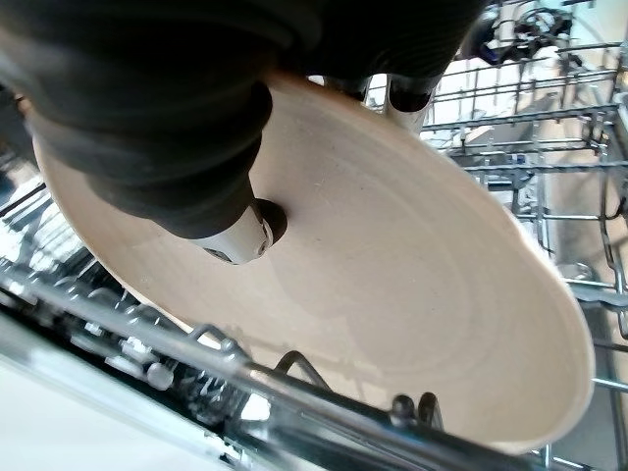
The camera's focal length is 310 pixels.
**Camera distance of the spot at pixel 372,423? A rough figure will do.**
0.08 m

**Camera distance of the spot at pixel 354,265? A rough figure will do.**
0.14 m

**Camera distance of the spot at pixel 489,374? A rough figure will do.**
0.12 m

**Camera distance of the spot at pixel 131,329? A rough figure will do.**
0.12 m

**Camera distance of the spot at pixel 380,312? A rough figure will do.**
0.15 m

